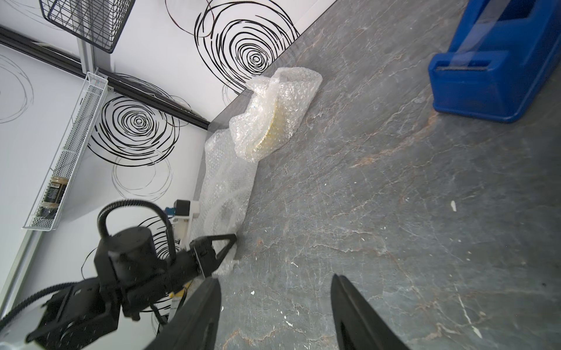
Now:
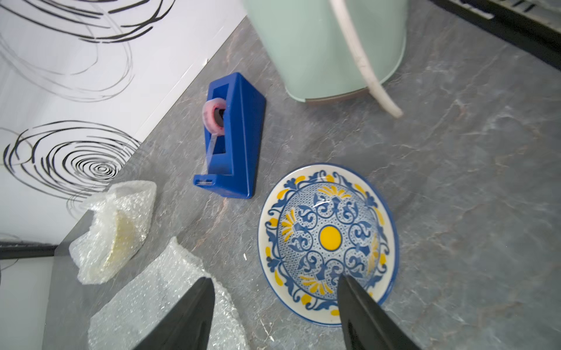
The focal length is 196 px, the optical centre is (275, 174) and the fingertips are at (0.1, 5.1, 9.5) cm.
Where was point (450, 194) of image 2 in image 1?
out of view
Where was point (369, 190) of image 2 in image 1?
out of view
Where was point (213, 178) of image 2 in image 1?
[493, 58]
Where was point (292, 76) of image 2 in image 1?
out of view
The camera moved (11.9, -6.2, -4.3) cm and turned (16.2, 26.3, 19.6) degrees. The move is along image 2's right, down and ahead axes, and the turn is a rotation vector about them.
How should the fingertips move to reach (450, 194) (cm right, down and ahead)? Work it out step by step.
Match in image 1: out of view, so can't triangulate
Depth by eye ≈ 16.9 cm
Right of the camera = (x − centre x) × depth ÷ focal length = (450 − 275) × 16.9 ÷ 196 = 15.1 cm
Down from the camera = (y − centre y) × depth ÷ focal length = (194 − 174) × 16.9 ÷ 196 = 1.7 cm
From the fingertips = (right, down, depth) − fingertips = (15.1, 1.7, 16.9) − (0.1, 5.1, 9.5) = (15.0, -3.4, 7.4) cm
If I closed now, would that point be between the fingertips? no
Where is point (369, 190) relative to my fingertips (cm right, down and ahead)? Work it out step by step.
Match in image 1: out of view, so can't triangulate
Depth by eye ≈ 15.4 cm
Right of the camera = (x − centre x) × depth ÷ focal length = (369 − 275) × 15.4 ÷ 196 = 7.4 cm
Down from the camera = (y − centre y) × depth ÷ focal length = (190 − 174) × 15.4 ÷ 196 = 1.3 cm
From the fingertips = (right, down, depth) − fingertips = (7.4, 1.3, 15.4) − (0.1, 5.1, 9.5) = (7.3, -3.8, 5.9) cm
If I closed now, would that point be between the fingertips? no
